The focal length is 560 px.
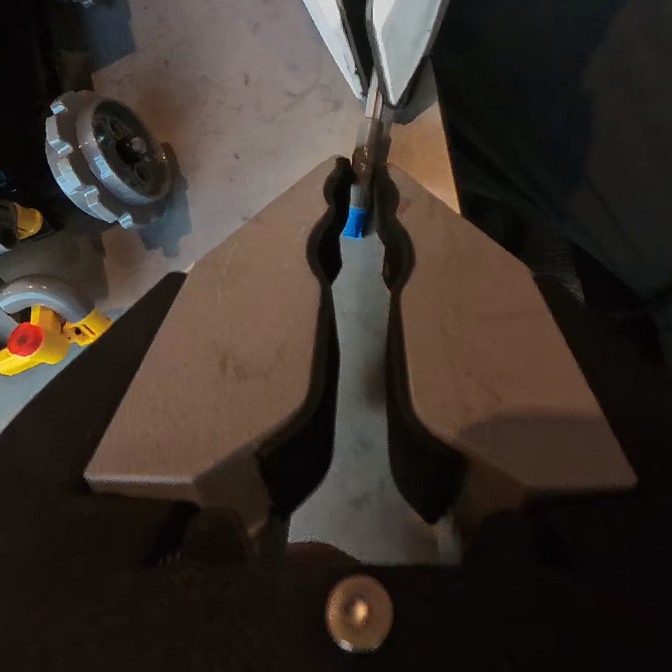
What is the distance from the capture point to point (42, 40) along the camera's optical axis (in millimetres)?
160

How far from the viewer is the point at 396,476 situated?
0.278 ft

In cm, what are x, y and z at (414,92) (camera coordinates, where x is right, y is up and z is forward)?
(2.2, 7.0, 14.7)

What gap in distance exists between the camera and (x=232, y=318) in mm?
88

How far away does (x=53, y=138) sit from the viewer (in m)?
0.13

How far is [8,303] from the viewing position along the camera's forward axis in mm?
143

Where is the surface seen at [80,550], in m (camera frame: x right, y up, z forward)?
(-0.026, -0.021, 0.065)

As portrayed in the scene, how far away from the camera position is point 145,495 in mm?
70

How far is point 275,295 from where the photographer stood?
92 mm

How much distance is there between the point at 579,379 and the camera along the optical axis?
7.8 cm

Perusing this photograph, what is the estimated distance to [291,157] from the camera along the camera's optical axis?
157 millimetres
